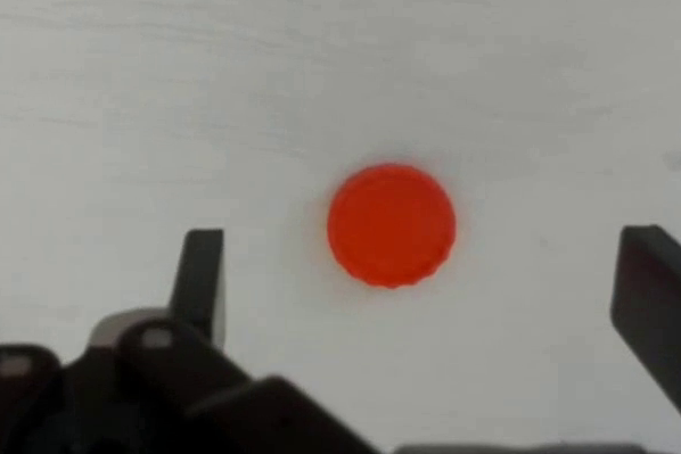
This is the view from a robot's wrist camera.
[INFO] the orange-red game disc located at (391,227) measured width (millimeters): 33
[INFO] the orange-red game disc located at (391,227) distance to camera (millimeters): 209
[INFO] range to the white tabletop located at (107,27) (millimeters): 205
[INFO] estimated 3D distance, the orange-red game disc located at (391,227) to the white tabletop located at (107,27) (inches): 3.4
